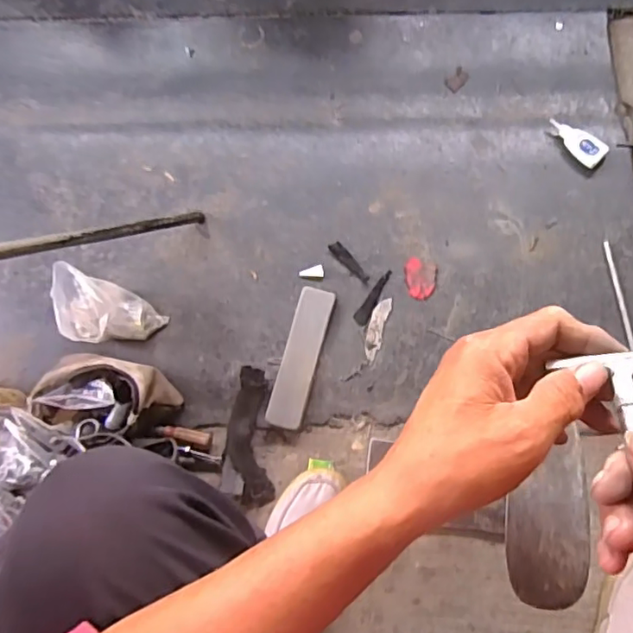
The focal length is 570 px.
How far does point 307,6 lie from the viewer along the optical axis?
0.865 meters

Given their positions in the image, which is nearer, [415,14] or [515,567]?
[515,567]

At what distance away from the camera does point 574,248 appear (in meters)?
0.750

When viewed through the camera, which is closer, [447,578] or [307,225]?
[447,578]

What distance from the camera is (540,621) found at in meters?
0.641

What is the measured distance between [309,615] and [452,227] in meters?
0.605

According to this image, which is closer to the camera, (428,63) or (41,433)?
(41,433)

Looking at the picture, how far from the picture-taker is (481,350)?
276 mm

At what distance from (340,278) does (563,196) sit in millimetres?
328

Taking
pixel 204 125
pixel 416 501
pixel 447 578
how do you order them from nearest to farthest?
pixel 416 501 → pixel 447 578 → pixel 204 125

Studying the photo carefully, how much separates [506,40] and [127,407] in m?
0.718

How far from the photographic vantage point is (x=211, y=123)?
849 millimetres

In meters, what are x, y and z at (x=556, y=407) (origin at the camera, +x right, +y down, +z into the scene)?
(0.116, 0.044, 0.260)

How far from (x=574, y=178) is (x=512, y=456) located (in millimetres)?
636

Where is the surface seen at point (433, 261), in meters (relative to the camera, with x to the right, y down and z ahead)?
(0.164, -0.073, 0.767)

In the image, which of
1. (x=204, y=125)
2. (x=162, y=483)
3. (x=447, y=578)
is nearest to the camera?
(x=162, y=483)

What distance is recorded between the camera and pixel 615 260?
2.416 feet

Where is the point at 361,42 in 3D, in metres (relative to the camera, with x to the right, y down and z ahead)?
(0.073, -0.392, 0.846)

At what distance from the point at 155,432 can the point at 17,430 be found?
0.494 feet

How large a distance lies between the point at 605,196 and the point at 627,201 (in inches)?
1.21

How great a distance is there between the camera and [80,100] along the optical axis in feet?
2.886

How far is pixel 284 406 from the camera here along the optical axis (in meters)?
0.724

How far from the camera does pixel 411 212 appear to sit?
0.788m
